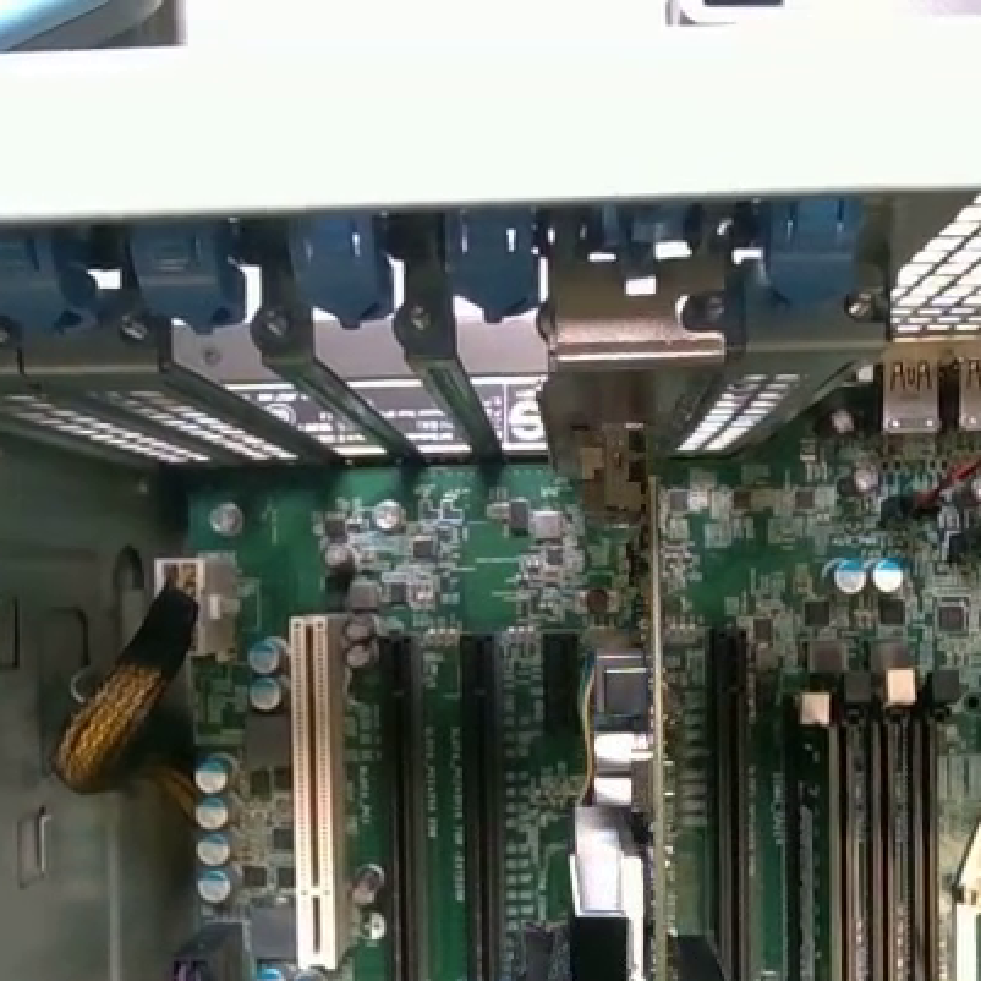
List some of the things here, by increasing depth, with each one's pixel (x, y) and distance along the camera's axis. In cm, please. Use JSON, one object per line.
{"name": "blue plastic clip", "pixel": [808, 245], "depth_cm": 11.9}
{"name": "blue plastic clip", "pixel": [490, 258], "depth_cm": 12.2}
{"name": "blue plastic clip", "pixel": [341, 265], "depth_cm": 12.2}
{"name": "blue plastic clip", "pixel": [192, 275], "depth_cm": 12.4}
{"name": "white expansion slot", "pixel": [324, 916], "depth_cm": 23.3}

